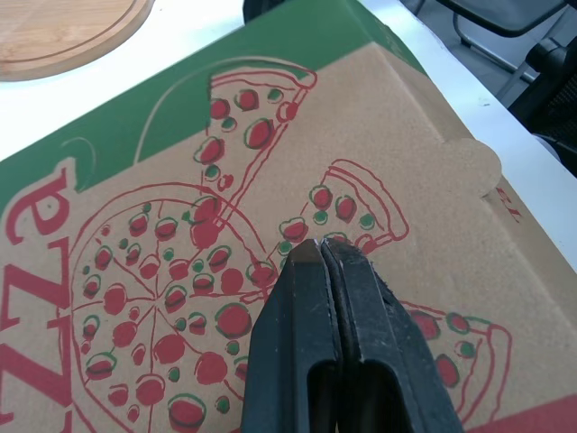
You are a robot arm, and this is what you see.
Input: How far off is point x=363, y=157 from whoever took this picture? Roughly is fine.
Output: 11 cm
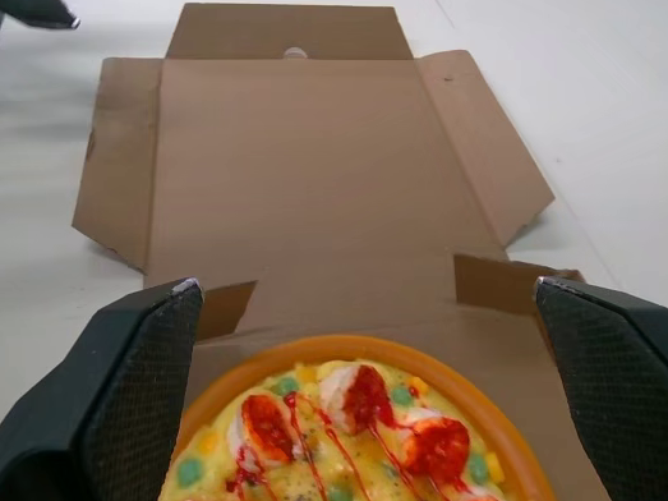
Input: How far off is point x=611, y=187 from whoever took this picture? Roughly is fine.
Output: 36 cm
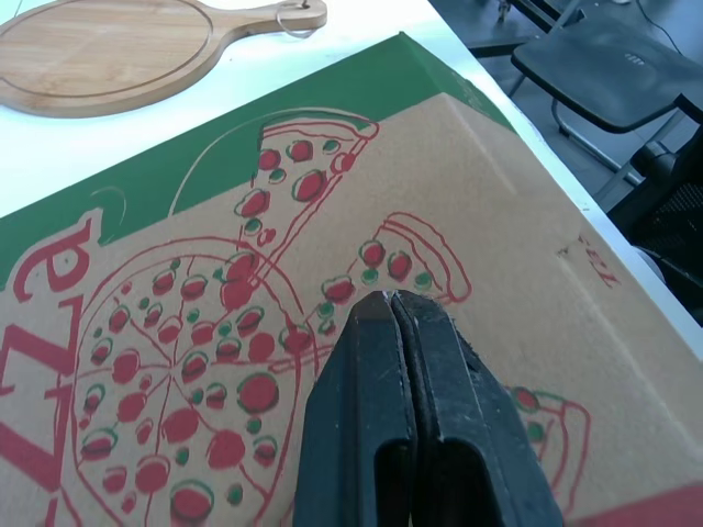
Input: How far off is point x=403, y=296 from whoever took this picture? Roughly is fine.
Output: 9 cm
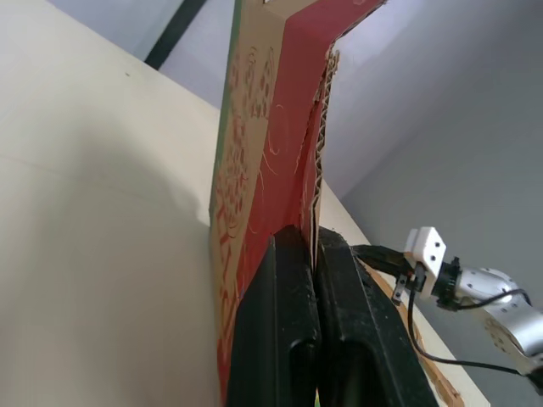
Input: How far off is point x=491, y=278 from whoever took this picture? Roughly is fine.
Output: 41 cm
